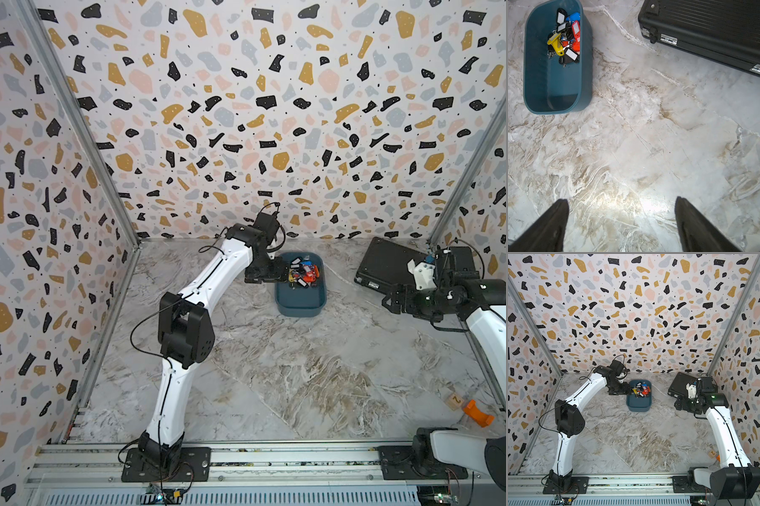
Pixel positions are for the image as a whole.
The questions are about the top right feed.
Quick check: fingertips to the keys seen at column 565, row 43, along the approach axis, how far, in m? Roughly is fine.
0.36 metres
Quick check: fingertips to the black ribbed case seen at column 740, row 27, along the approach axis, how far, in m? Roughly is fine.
0.19 metres
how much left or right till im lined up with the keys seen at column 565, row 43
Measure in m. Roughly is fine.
Left: 0.15 metres
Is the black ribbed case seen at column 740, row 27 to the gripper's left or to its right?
Right
